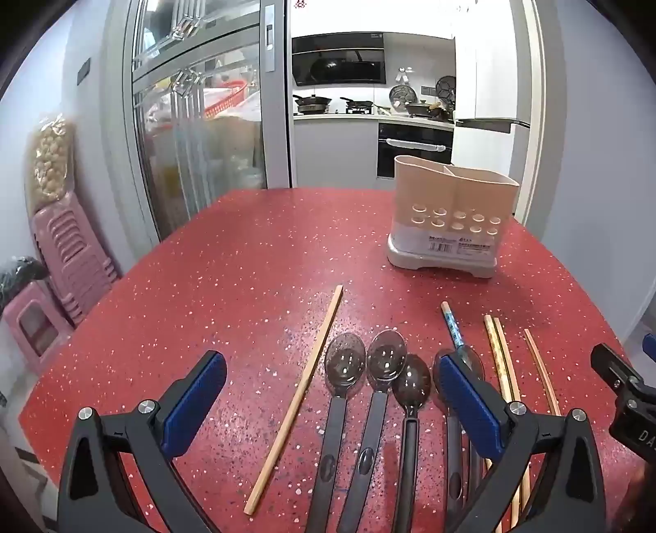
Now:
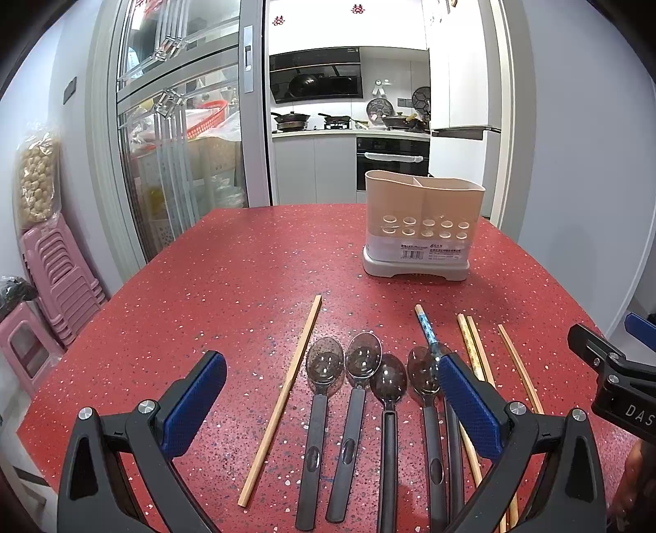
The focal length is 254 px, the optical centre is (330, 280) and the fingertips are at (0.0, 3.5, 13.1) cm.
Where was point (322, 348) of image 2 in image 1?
[342, 344]
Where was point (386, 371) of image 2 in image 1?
[409, 373]
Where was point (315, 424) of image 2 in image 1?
[332, 429]
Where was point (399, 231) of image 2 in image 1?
[428, 222]
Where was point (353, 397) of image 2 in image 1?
[374, 402]
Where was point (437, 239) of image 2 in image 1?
[467, 233]
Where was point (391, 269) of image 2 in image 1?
[417, 261]
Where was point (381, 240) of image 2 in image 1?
[408, 230]
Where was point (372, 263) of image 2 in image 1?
[398, 254]
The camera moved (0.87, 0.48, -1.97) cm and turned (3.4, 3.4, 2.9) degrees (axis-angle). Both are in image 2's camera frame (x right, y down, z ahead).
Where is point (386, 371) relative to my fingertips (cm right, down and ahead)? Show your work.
In image 1: (409, 373)
Lens distortion: too large to triangulate
Estimated depth ≈ 19.9 cm
Right of the camera ≈ 4.7 cm
Down from the camera ≈ 7.6 cm
Offset = (right, down, depth) − fingertips = (4.7, 7.6, 19.9) − (0.0, 3.5, 13.1) = (4.7, 4.1, 6.8) cm
Between the fingers? no
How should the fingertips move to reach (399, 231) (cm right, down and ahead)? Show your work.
In image 1: (428, 222)
Lens distortion: small
Without the rotation = (428, 222) rotated by (-3.4, -3.4, -2.9) degrees = (407, 234)
Disparity in x = 407 − 399 = 8 px, too small to triangulate
Estimated depth ≈ 30.2 cm
Right of the camera ≈ 8.5 cm
Down from the camera ≈ -6.1 cm
Offset = (right, down, depth) − fingertips = (8.5, -6.1, 30.2) − (0.0, 3.5, 13.1) = (8.5, -9.6, 17.1) cm
Between the fingers? no
